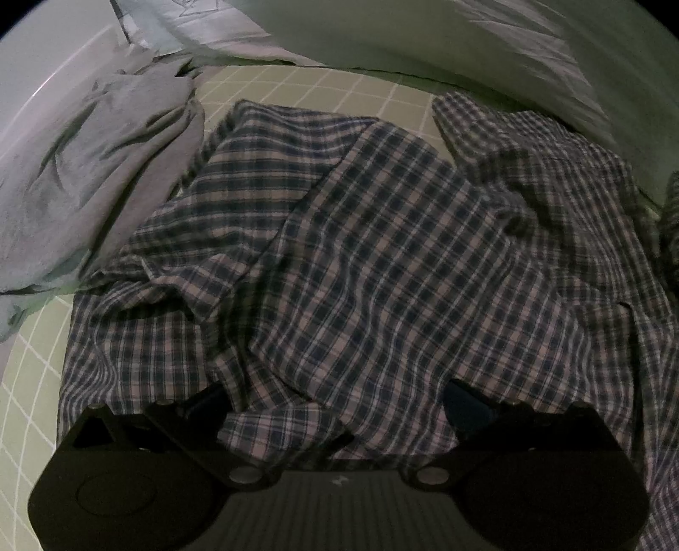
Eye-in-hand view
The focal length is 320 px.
In this image, which is closer: point (121,215) or point (175,132)? -> point (121,215)
Can you estimate how far point (121,215) is from point (383,37)? -> approx. 28.4 centimetres
Need to know the nearer one: point (579,260) or point (383,37). -> point (579,260)
Distance of point (453,109) from the lens? -> approx. 21.9 centimetres
Is point (351,39) in excess of 12 centimetres from the lens? Return a boolean. -> true
Judging from the image, how far is point (579,260) from point (175,132)? -> approx. 31.1 centimetres
What is the distance between point (453,109) and point (469,56), measured point to point? -> approx. 7.1 centimetres
